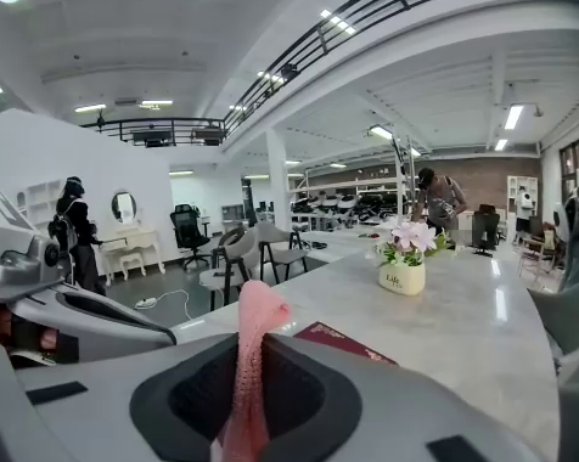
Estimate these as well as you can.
[request] How much farther from the camera is the spot at pixel (181, 178) than the pink cloth seen at (249, 384)? Tell me briefly.
[reply] The spot at pixel (181, 178) sits 4.14 metres further back.
[request] Guess how far the spot at pixel (158, 257) is from the lens. Tell me briefly.
[reply] Somewhere near 2.61 metres.
[request] Range to the spot at pixel (123, 277)? Tell me briefly.
[reply] It's roughly 2.28 metres from the lens.
[request] Looking at this photo, what's the depth of the spot at pixel (159, 309)? Tell me briefly.
[reply] Estimated at 1.54 metres.
[request] what depth is the spot at pixel (101, 240) at
Tell me briefly.
[reply] That's 2.10 metres.
[request] In terms of distance to the camera, which is greater: the spot at pixel (180, 209) or the spot at pixel (196, 168)? Tell me briefly.
[reply] Probably the spot at pixel (196, 168).
[request] If I drew a straight line from the pink cloth seen at (249, 384) to the spot at pixel (123, 277), how long would it be? Tell me briefly.
[reply] About 3.62 metres, straight-line.
